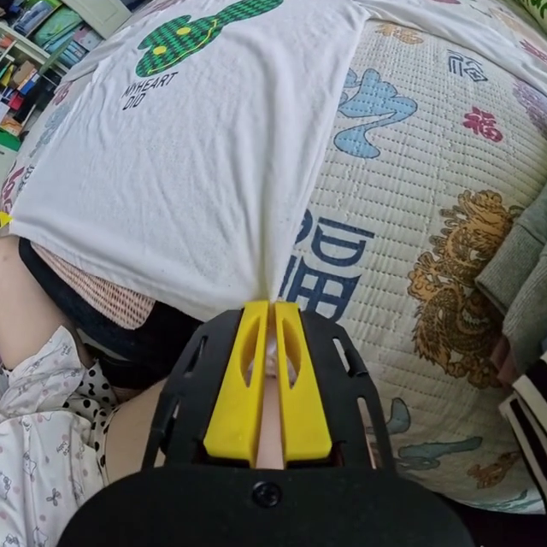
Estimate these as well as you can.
1. Would you say the surface at (x=352, y=444) or the surface at (x=89, y=246) is farther from the camera?
The surface at (x=89, y=246).
2. What is the distance between the camera and the surface at (x=168, y=228)? Round it. Spell it out.
Twenty-six centimetres.
3. I'd like the distance from the camera to the surface at (x=116, y=339). Round it. Spell it out.
Twenty-eight centimetres.
4. Judging from the image, how far is the surface at (x=116, y=339) from the surface at (x=173, y=163)? Round it. Spell it out.
Twenty-four centimetres.
5. Estimate the distance between the camera and the surface at (x=173, y=163). Round it. Spell it out.
Twenty-seven centimetres.
